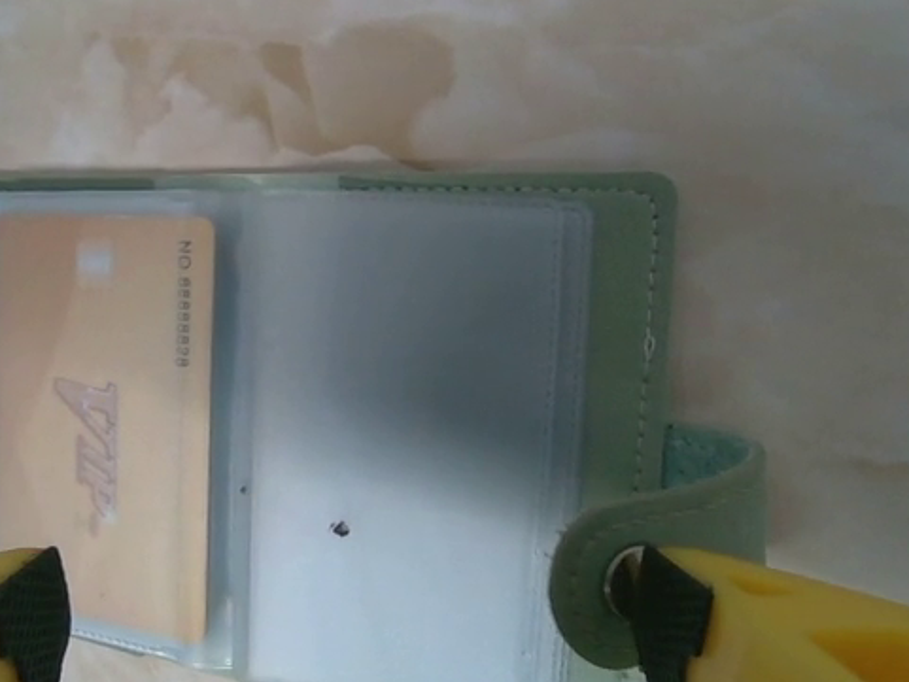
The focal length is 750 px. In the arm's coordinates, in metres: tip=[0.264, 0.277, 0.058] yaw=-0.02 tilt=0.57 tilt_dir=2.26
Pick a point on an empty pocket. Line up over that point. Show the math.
Empty pocket: at (405, 412)
Going straight down, the gripper lands at: (439, 499)
Offset right in the image ~ -0.006 m
Offset up in the image ~ 0.015 m
Image right, in the arm's axes = (cos(yaw), sin(yaw)) = (cos(-0.02), sin(-0.02)) = (1.000, -0.020)
Image up, in the arm's axes = (-sin(yaw), cos(yaw)) = (0.020, 1.000)
Move = offset right * image right + offset up * image up = -0.006 * (1.000, -0.020) + 0.015 * (0.020, 1.000) = (-0.006, 0.015) m
Target = tip + move = (0.264, 0.277) + (-0.006, 0.015) = (0.258, 0.292) m
Distance to move = sqrt((-0.006)**2 + 0.015**2) = 0.016 m
Already lined up (within 0.02 m)? 0.016 < 0.02, so yes
